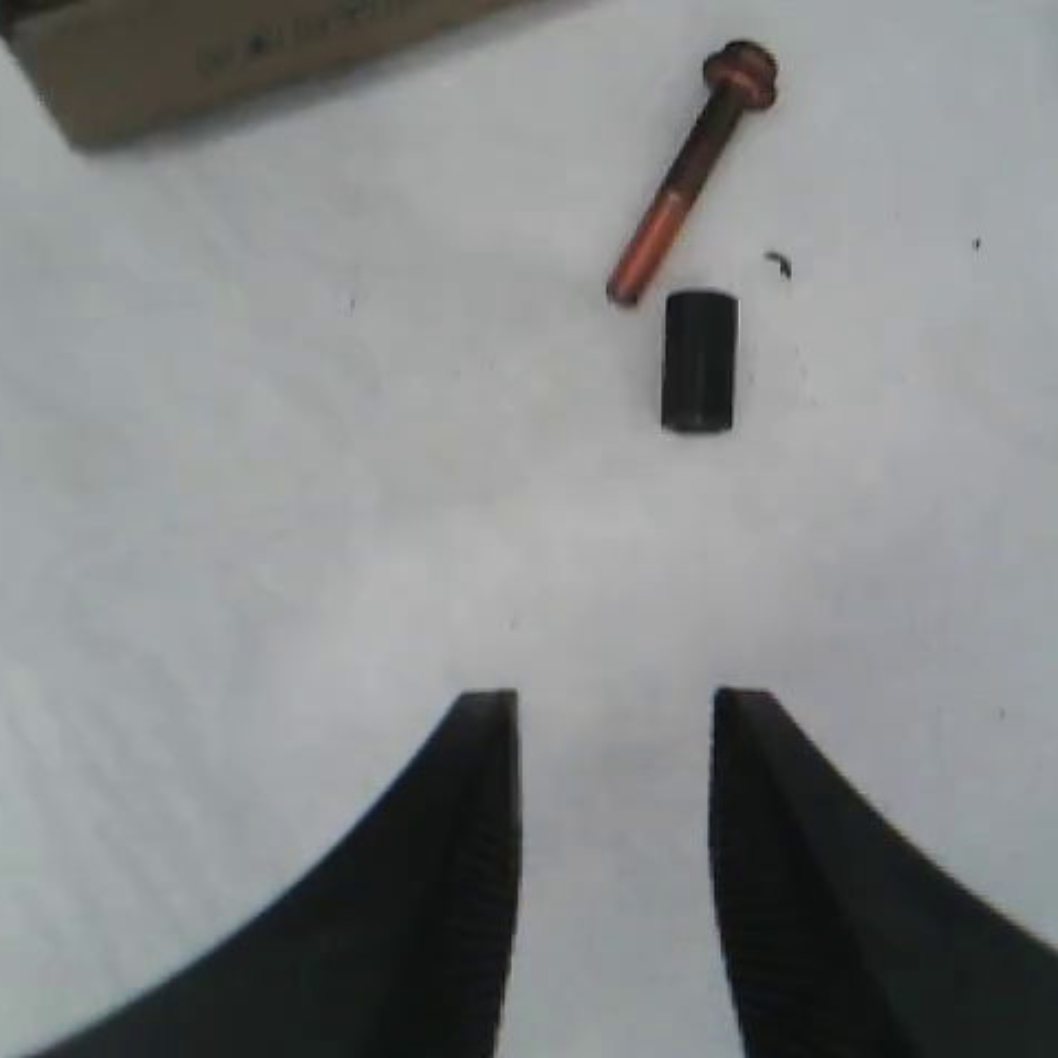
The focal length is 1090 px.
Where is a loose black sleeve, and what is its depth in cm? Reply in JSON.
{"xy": [702, 360], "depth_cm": 25.2}
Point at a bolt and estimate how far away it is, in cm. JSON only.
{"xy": [695, 175], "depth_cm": 25.9}
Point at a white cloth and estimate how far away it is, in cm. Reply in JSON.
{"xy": [230, 554], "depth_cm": 23.7}
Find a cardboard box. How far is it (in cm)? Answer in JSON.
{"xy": [230, 54], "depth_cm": 22.2}
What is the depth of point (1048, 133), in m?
0.298
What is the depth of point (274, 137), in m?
0.247
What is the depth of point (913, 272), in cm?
28.4
